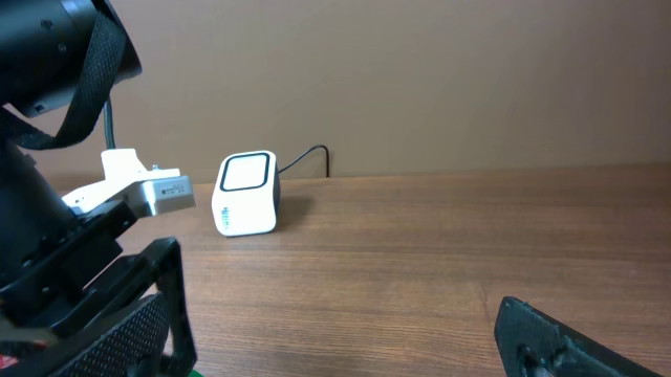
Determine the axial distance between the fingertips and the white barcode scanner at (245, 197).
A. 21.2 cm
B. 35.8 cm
B.
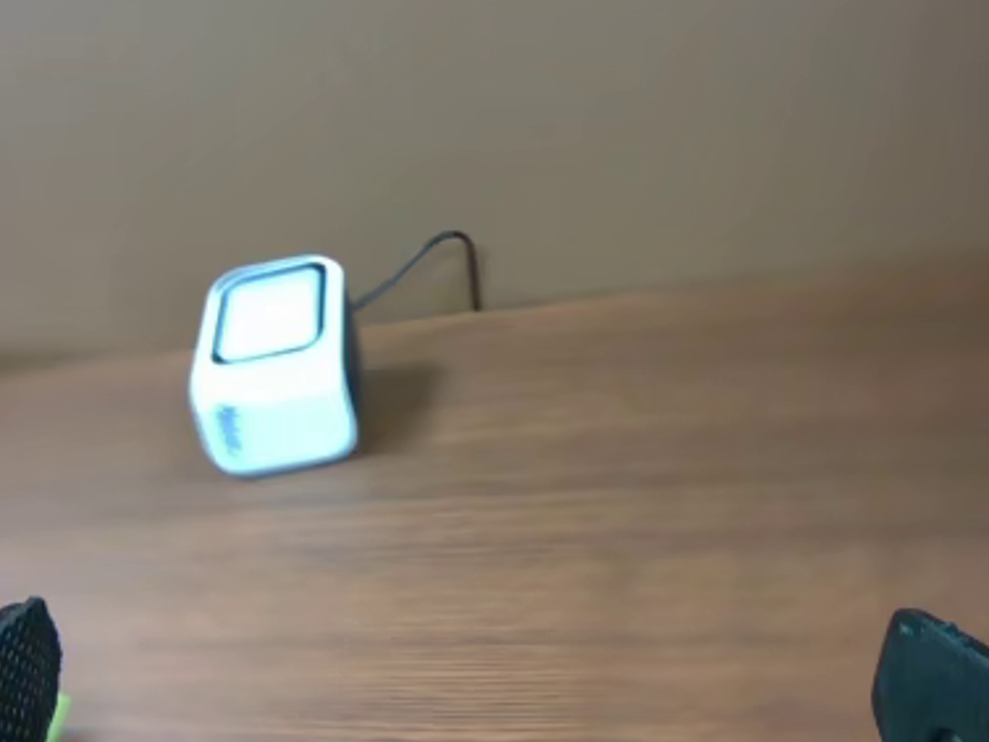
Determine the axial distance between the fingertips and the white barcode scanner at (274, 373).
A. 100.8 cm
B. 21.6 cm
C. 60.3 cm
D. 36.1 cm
D.
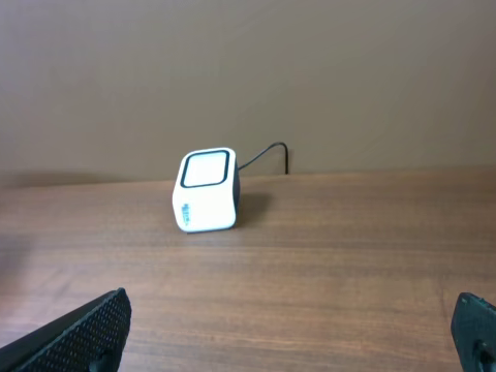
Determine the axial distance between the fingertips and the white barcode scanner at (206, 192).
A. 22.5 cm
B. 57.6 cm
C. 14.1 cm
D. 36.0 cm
D.
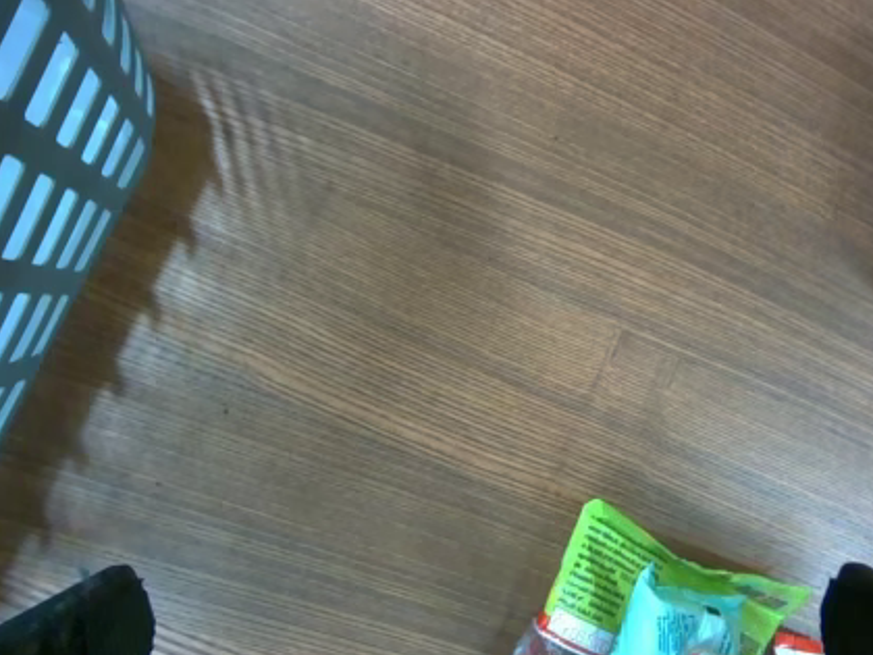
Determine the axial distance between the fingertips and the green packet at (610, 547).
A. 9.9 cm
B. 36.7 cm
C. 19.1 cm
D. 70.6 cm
C.
